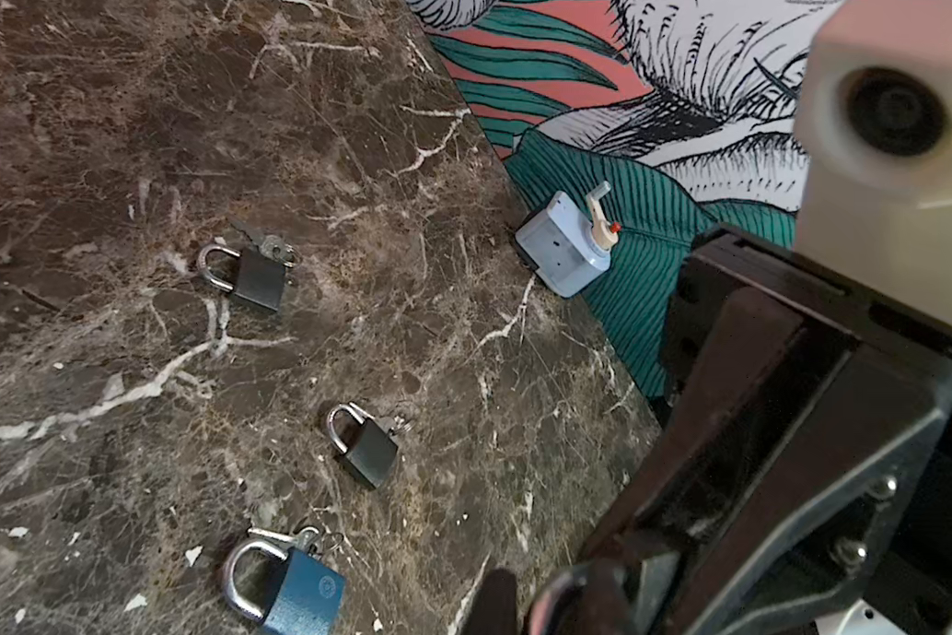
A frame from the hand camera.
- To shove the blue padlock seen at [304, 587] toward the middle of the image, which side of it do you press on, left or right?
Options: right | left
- left
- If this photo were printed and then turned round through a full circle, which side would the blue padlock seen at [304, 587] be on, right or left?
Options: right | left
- left
